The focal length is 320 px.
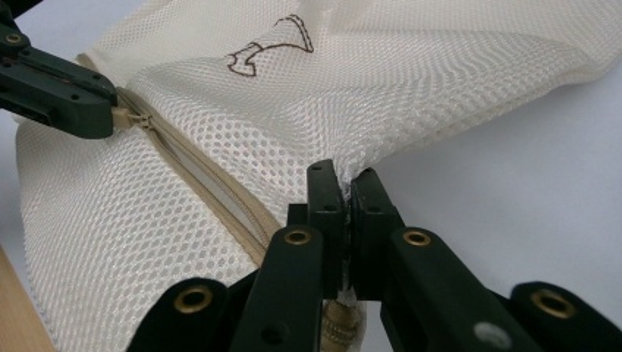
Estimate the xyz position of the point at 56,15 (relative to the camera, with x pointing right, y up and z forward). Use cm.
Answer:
(-29.5, 18.6, 36.7)

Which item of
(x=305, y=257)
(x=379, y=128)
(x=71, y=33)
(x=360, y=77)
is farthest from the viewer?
(x=71, y=33)

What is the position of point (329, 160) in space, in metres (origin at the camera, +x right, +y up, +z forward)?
(0.007, 0.005, 0.113)

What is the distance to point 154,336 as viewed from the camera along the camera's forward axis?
5.0cm

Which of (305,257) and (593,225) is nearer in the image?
(305,257)

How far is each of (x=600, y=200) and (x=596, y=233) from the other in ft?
0.068

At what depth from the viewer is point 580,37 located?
21.2 cm

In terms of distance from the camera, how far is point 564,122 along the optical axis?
199 mm

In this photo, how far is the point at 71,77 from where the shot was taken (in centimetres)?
11.8

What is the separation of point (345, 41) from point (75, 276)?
0.758ft

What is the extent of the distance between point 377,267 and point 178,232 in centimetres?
7.3

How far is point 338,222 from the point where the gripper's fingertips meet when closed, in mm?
34

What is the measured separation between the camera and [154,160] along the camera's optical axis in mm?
141

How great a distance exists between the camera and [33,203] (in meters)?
0.175

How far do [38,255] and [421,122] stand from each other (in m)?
0.182

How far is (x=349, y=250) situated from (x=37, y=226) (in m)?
0.171

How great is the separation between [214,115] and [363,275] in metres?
0.095

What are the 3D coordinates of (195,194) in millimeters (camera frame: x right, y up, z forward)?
(-44, -7, 122)

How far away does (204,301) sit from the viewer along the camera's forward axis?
0.057 meters

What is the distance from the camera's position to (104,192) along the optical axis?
0.477ft

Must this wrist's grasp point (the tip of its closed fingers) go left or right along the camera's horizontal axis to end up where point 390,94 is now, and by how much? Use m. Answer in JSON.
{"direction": "right", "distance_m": 0.024}

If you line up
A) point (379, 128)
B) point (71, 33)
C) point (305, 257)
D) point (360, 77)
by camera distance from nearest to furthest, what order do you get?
point (305, 257), point (379, 128), point (360, 77), point (71, 33)

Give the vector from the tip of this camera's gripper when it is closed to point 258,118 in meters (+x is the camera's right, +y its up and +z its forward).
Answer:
(-0.032, 0.033, 0.033)

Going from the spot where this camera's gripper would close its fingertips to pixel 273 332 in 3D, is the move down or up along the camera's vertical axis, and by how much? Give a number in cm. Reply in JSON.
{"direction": "down", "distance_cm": 1.8}

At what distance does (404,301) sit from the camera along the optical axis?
6.7 cm

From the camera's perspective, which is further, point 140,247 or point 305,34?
point 305,34

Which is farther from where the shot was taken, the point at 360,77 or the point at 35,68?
the point at 360,77
